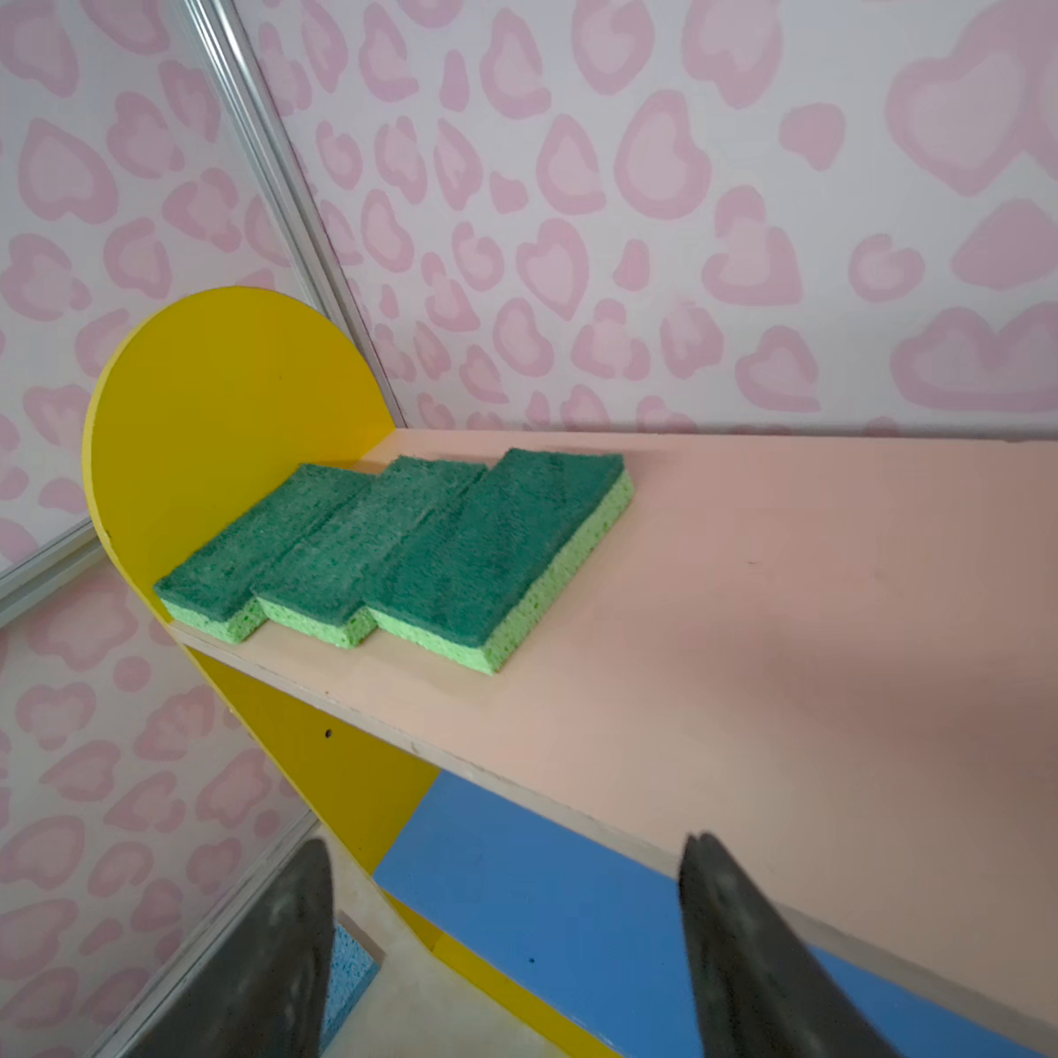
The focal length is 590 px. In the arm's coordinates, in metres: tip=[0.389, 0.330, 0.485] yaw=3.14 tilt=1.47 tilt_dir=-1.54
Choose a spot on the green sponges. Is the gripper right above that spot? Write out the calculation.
Green sponges: at (406, 563)
Where the gripper would land: (598, 1051)
Error right in the picture ≈ -0.058 m
Error up in the picture ≈ 0.166 m
Picture right, in the arm's axes = (cos(yaw), sin(yaw)) = (cos(3.14), sin(3.14)) = (-1.000, 0.002)
Picture up, in the arm's axes = (-sin(yaw), cos(yaw)) = (-0.002, -1.000)
Move = error right × picture right + error up × picture up = -0.058 × (-1.000, 0.002) + 0.166 × (-0.002, -1.000) = (0.058, -0.166) m
Goal = tip + move = (0.389, 0.330) + (0.058, -0.166) = (0.447, 0.164) m
Distance to move = √(0.058² + (-0.166)²) = 0.176 m
Lined up (within 0.02 m)? 0.176 ≥ 0.02, so no
